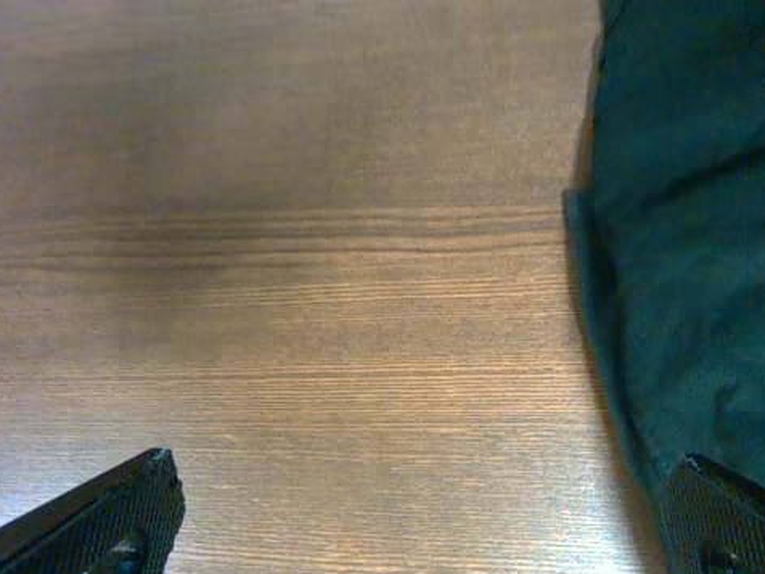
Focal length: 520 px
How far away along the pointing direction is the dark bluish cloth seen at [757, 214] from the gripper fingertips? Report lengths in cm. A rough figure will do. 18cm
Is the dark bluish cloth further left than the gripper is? no
